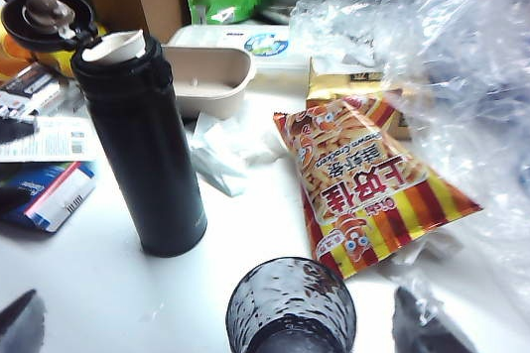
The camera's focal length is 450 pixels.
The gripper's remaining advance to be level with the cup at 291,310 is 142 mm.
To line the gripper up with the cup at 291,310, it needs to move 28 mm to the right.
